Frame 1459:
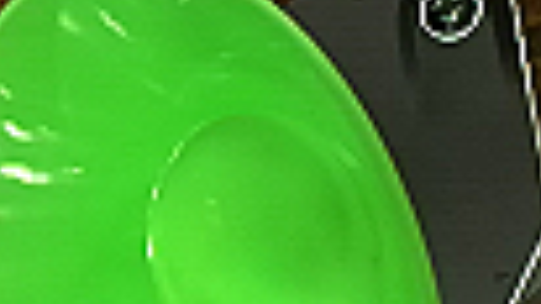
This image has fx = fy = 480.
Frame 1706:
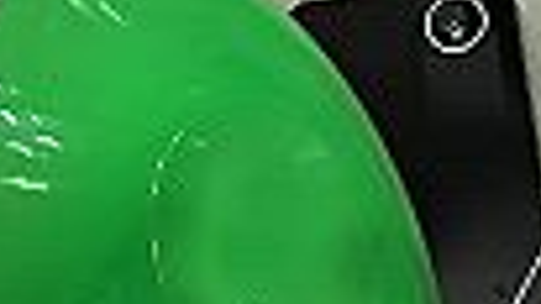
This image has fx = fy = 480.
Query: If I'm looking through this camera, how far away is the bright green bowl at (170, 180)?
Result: approx. 19.3 centimetres
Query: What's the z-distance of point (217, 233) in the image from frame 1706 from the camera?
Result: approx. 18.2 centimetres
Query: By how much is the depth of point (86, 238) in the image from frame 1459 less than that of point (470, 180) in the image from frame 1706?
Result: 20.7 centimetres
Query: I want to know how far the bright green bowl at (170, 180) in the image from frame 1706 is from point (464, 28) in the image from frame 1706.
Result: approx. 32.7 centimetres
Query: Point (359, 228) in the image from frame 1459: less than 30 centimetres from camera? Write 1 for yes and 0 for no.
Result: 1
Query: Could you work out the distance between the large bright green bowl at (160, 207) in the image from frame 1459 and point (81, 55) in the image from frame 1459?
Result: approx. 6.2 centimetres
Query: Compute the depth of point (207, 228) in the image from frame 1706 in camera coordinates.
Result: approx. 18.4 centimetres
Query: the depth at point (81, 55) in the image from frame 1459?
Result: approx. 16.3 centimetres
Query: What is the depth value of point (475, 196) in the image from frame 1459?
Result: approx. 40.1 centimetres
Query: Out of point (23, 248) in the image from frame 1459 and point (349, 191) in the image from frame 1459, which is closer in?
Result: point (349, 191) in the image from frame 1459
